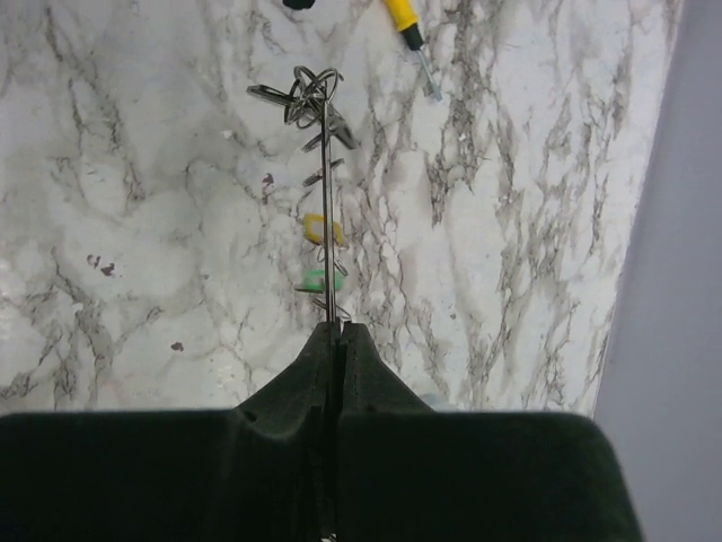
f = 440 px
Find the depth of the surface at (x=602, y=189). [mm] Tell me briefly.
Estimated at 545 millimetres.
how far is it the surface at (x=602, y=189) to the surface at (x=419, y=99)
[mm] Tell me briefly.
Roughly 291 millimetres in a straight line.
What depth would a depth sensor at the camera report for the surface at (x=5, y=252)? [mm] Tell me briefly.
About 289 millimetres from the camera.
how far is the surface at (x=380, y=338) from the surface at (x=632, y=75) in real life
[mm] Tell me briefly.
~435 millimetres
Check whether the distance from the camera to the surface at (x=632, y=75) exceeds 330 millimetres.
Yes
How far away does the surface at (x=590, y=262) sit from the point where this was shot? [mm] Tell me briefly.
Close to 567 millimetres.
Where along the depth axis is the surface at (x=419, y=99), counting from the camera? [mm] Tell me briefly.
The camera is 400 millimetres from the surface at (x=419, y=99).
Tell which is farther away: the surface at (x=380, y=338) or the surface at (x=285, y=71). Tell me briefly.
My answer is the surface at (x=380, y=338).
